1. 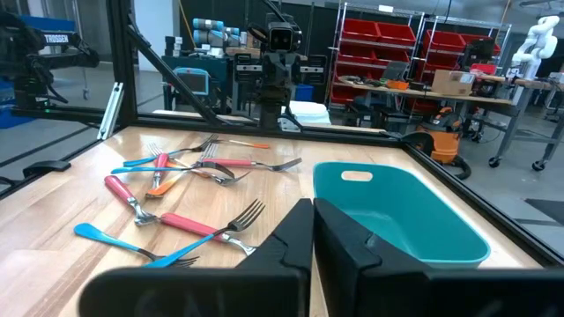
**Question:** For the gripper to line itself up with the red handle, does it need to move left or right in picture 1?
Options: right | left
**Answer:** left

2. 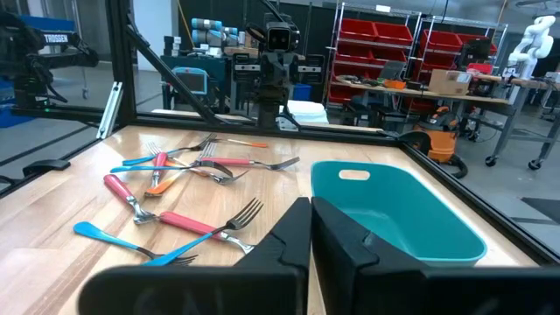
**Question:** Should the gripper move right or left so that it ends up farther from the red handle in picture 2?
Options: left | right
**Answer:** right

